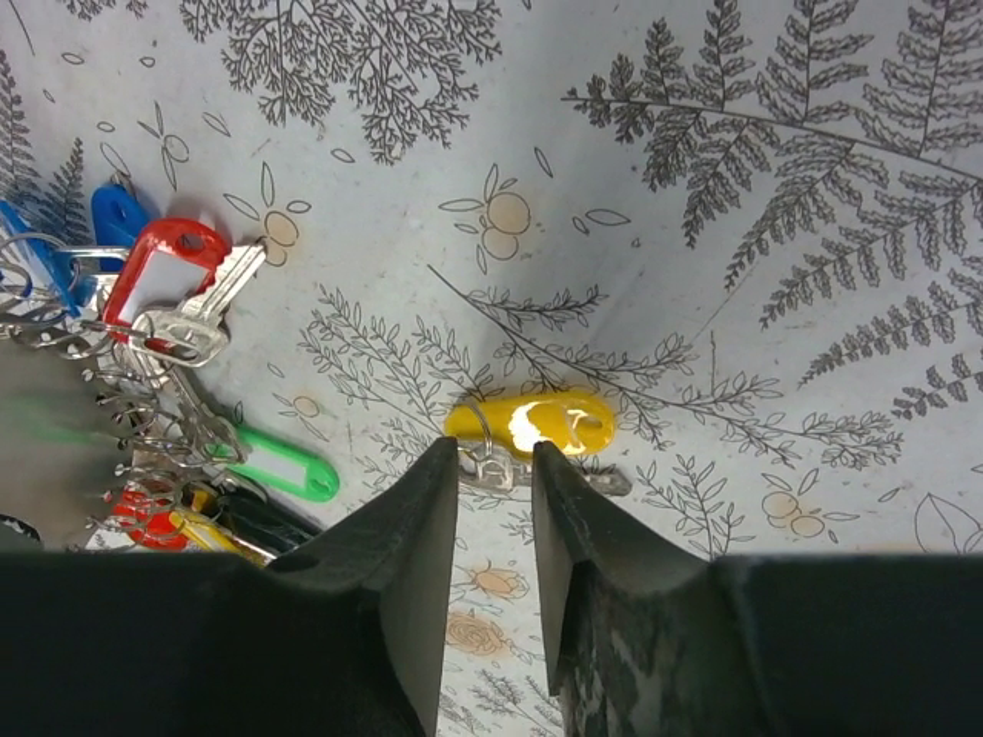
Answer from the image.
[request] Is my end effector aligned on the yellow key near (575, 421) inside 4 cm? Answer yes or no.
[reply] yes
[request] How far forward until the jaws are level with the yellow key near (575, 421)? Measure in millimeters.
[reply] Roughly 11 mm.
